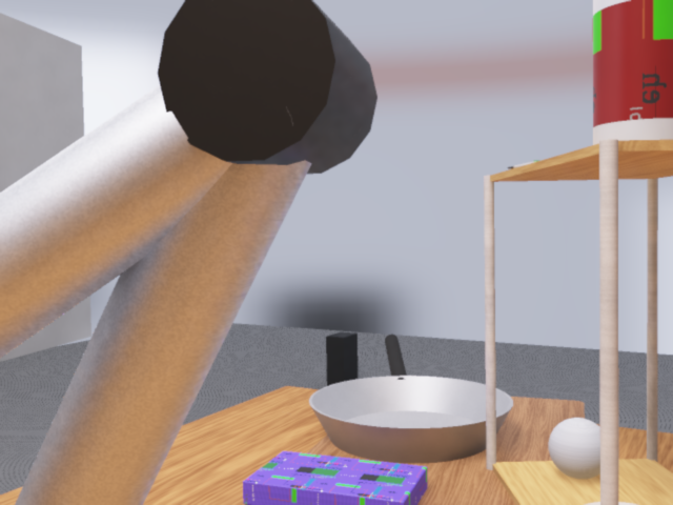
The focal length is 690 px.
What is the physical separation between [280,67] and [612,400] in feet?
0.97

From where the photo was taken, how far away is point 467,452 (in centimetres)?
73.6

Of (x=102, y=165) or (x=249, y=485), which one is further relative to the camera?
(x=249, y=485)

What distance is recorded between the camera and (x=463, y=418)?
0.88 metres

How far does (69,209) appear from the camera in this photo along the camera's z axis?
0.22 metres

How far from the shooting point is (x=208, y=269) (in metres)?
0.23

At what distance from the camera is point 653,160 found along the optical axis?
0.47 m

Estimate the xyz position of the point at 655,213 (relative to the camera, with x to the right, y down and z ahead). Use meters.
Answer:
(0.322, -0.040, 0.693)

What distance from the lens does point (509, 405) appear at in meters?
0.79

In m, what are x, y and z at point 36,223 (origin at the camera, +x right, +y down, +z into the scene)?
(-0.094, -0.009, 0.216)

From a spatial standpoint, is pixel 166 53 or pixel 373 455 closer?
pixel 166 53

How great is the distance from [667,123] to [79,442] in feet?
1.22

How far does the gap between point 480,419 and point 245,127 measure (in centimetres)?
71.5

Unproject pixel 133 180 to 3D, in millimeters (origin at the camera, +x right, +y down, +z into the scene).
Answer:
(-65, -23, 218)

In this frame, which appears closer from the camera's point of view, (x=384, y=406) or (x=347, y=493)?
(x=347, y=493)

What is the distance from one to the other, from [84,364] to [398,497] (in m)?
0.40

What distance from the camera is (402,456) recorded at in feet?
2.37

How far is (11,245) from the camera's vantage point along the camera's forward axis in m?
0.21

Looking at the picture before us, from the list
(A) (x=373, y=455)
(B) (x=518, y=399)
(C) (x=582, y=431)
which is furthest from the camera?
(B) (x=518, y=399)

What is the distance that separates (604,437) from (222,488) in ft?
1.30

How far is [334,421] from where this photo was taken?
74.2 cm

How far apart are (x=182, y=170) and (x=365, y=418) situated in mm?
709

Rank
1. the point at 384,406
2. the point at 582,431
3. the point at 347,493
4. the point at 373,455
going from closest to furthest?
the point at 347,493 → the point at 582,431 → the point at 373,455 → the point at 384,406
